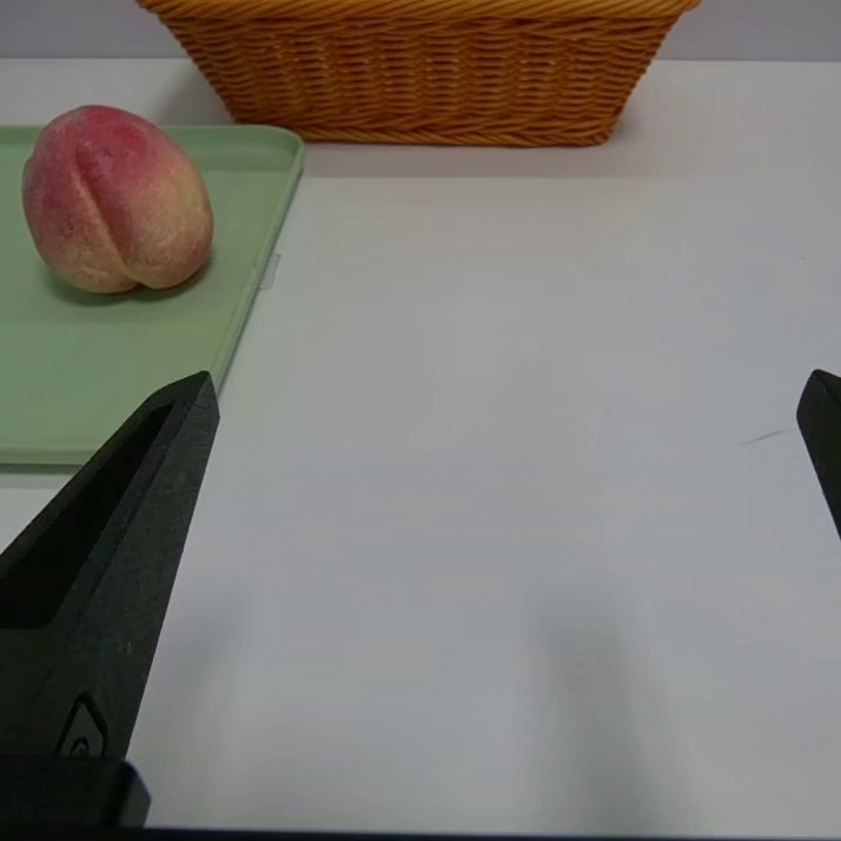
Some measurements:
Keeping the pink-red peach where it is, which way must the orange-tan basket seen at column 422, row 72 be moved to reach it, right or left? Left.
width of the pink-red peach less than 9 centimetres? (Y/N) Y.
